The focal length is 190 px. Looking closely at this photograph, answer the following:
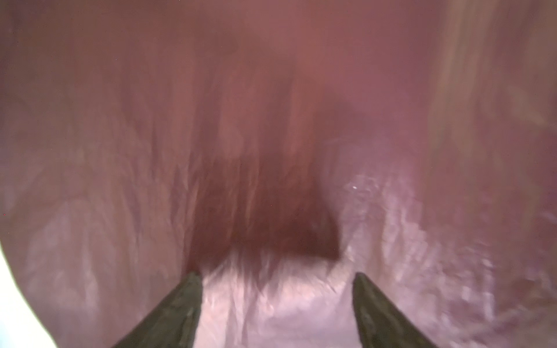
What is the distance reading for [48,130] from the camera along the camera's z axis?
0.086 m

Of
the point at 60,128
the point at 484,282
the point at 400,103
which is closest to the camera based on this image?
the point at 60,128

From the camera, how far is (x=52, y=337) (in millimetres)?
95

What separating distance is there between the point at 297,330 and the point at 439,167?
0.127 m

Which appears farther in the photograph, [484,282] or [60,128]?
[484,282]

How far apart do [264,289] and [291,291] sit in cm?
1.6

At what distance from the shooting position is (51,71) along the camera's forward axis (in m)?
0.084

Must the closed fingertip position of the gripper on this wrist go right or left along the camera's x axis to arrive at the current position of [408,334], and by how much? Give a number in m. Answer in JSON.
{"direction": "right", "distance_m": 0.041}

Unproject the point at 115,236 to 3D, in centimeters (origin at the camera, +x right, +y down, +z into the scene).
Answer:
(-7.9, 2.9, 9.4)

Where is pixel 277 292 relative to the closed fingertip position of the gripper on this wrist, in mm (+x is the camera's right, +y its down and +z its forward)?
(1, 12, 16)

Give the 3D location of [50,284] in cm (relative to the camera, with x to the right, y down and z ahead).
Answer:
(-10.9, 5.0, 9.3)

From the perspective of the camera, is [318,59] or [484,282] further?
[484,282]

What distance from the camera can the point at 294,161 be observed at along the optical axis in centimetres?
10.4

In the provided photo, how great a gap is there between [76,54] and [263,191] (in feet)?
0.331

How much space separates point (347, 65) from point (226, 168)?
0.271ft

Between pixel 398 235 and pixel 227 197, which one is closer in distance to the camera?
pixel 227 197

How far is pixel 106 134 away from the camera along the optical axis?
9.0cm

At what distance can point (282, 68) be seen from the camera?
0.325 feet

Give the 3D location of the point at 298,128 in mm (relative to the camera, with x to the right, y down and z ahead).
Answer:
(11, -22, 103)

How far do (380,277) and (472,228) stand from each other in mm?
72

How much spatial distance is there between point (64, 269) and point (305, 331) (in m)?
0.130

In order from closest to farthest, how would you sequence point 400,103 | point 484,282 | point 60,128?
point 60,128 → point 400,103 → point 484,282

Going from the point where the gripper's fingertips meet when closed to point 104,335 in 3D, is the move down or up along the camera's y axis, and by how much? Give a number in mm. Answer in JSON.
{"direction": "down", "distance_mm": 25}

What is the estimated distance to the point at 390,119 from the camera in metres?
0.112

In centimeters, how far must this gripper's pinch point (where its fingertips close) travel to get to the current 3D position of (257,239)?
2.3

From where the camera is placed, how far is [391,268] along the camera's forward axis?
12.2 cm

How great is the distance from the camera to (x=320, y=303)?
116 mm
